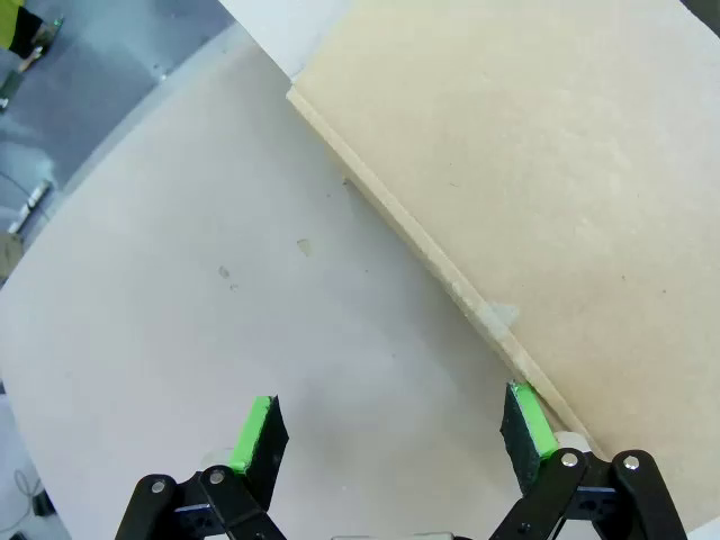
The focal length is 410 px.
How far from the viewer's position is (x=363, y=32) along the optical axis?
135mm

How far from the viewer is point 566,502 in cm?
7.1

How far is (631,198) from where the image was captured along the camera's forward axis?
0.102 meters

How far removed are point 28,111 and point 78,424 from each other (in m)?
1.773

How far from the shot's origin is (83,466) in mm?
274

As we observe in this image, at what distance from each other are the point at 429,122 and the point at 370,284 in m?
0.130

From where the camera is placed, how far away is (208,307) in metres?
0.265

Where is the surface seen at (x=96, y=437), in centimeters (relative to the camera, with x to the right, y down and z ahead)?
(-22.1, 13.5, 27.4)

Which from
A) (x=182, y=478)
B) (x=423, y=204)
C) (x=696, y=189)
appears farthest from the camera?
(x=182, y=478)

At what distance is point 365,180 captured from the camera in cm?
14.6

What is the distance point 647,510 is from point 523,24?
5.51 inches

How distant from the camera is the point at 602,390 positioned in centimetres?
11.4

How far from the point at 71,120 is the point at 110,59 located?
29.0cm

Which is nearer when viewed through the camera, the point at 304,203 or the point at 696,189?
the point at 696,189

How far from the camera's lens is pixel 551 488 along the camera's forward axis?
0.076m

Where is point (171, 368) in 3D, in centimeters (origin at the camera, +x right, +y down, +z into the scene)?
(-13.4, 6.6, 26.5)

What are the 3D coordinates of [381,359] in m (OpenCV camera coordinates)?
(0.013, 0.049, 0.239)

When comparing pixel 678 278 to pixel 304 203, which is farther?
pixel 304 203

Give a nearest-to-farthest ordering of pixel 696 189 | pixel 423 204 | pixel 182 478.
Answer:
pixel 696 189 → pixel 423 204 → pixel 182 478

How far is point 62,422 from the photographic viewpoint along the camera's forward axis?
0.284 m

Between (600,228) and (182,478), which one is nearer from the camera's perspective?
(600,228)

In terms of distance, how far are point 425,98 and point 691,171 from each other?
0.297ft

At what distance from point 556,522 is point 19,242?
1.865 meters
